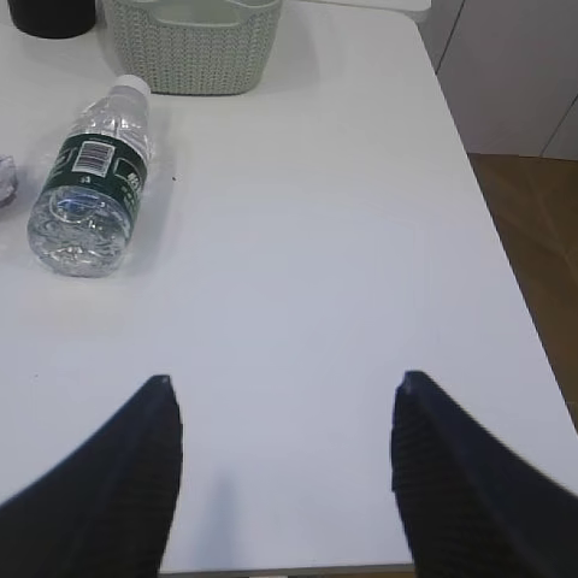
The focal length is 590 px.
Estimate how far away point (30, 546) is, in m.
0.065
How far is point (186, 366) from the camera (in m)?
0.369
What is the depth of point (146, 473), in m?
0.092
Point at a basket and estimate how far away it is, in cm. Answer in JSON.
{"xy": [189, 47], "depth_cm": 49.3}
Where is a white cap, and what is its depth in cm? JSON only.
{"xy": [131, 81], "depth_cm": 47.2}
